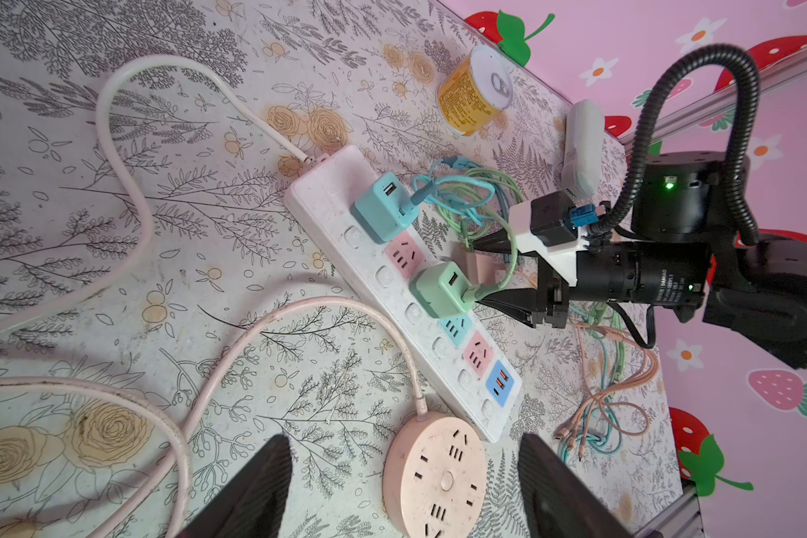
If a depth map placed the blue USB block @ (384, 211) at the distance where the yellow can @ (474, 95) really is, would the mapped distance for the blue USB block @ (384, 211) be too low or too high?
too high
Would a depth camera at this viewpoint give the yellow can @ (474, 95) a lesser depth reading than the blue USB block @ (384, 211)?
no
